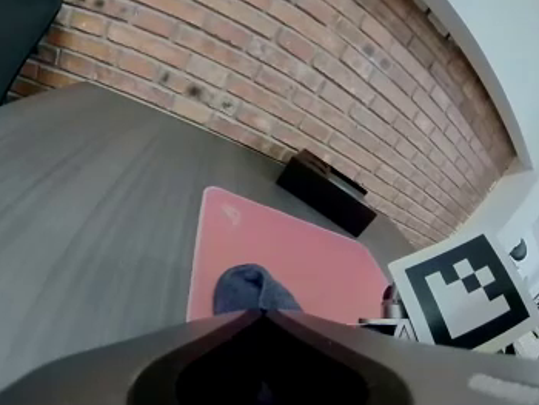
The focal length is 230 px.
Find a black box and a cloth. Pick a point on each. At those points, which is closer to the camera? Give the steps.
Black box: at (322, 190), depth ≈ 54.9 cm
Cloth: at (247, 288), depth ≈ 19.7 cm
Depths: 19.7 < 54.9
Closer: cloth
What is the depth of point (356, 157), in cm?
77.7
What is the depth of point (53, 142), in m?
0.271
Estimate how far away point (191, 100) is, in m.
0.606
